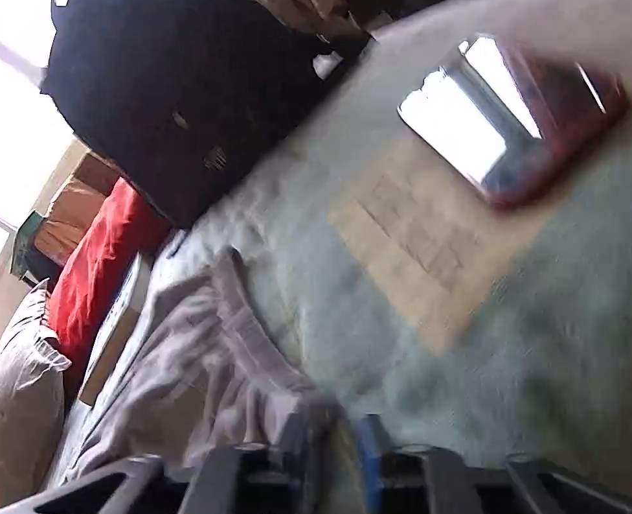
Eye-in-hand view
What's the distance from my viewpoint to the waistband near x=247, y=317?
Depth: 27.4 cm.
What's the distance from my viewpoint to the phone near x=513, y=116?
Depth: 20.0 cm.
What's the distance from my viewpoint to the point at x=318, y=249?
Depth: 28.0 cm.
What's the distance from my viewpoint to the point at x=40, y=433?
Depth: 76.0 cm.
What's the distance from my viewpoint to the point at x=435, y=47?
Depth: 35.2 cm.
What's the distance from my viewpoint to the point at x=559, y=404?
Depth: 11.3 cm.
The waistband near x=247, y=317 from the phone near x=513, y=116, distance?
They're about 17.8 cm apart.
